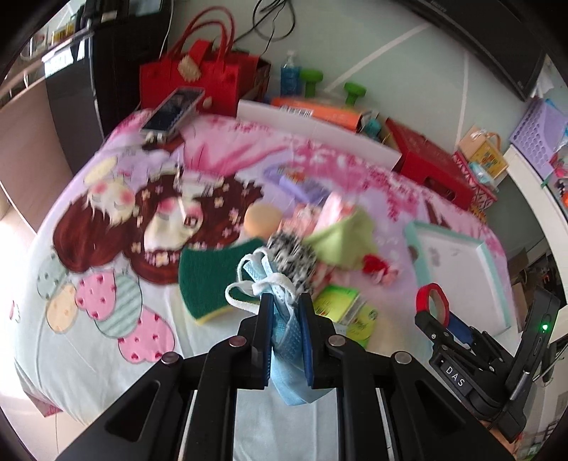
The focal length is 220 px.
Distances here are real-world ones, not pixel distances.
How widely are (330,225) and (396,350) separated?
0.180 metres

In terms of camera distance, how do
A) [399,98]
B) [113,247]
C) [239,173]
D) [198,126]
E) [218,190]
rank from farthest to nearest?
[399,98]
[198,126]
[239,173]
[218,190]
[113,247]

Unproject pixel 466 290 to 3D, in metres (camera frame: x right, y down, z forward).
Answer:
(0.357, 0.090, 0.307)

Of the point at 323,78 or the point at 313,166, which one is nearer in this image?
the point at 313,166

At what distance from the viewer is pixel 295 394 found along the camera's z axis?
10.0 cm

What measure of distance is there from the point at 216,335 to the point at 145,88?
59.7cm

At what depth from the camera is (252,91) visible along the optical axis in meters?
0.488

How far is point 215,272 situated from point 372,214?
27.4 cm

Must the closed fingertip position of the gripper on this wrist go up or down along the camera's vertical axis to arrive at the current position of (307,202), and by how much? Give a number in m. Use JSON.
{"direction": "up", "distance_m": 0.093}

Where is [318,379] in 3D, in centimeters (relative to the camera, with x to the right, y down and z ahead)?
(1.2, 4.6, 6.2)

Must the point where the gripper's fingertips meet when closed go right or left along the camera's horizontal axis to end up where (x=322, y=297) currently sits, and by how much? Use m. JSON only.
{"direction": "right", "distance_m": 0.041}

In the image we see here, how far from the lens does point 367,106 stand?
24.22 inches

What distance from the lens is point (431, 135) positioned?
0.629m

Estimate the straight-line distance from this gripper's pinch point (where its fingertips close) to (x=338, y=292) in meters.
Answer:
0.092

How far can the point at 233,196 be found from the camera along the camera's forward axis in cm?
29.2

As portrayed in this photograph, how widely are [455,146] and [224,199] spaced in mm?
921

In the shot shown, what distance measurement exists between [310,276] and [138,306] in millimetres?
182

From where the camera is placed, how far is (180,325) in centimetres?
19.1

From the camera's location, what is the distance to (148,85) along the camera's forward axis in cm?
36.5

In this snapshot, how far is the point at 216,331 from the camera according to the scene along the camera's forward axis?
198 millimetres

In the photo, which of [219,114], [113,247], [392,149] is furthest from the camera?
[392,149]

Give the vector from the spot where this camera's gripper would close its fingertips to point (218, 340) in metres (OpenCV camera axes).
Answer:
(-0.063, 0.060, 0.062)

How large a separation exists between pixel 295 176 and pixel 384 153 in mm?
287

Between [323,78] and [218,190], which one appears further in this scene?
[323,78]

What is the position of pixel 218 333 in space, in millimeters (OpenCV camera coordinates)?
(-64, 88, 197)

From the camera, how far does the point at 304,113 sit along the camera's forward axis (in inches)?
17.73
